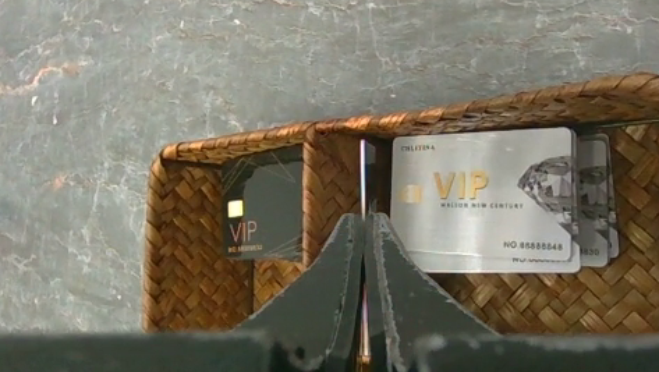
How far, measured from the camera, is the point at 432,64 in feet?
1.026

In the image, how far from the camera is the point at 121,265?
1.527ft

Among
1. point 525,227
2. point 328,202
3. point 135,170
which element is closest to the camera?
point 525,227

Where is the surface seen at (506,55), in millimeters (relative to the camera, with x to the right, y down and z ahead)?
(87, -65, 288)

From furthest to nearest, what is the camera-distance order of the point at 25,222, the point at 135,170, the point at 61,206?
1. the point at 25,222
2. the point at 61,206
3. the point at 135,170

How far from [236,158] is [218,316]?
9.3 centimetres

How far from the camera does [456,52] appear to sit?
0.305 metres

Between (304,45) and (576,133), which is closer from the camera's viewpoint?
(576,133)

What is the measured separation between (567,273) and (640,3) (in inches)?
4.85

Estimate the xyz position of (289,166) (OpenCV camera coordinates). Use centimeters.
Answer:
(-2.0, -1.0, 31.0)

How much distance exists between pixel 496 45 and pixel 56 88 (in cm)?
41.7

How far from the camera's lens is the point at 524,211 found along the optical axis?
0.244 metres

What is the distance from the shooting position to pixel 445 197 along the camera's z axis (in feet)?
0.875

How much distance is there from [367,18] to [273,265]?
155 millimetres

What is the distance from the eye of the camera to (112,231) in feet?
1.567

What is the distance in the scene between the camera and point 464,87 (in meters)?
0.300

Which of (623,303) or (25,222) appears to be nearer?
(623,303)

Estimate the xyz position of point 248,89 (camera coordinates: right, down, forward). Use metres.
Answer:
(-0.052, -0.064, 0.398)

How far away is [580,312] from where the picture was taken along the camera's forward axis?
256 millimetres

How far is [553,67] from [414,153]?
7.7 cm

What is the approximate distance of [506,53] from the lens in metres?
0.288

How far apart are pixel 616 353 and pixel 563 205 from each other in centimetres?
21.8

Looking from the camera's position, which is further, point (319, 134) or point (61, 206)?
point (61, 206)
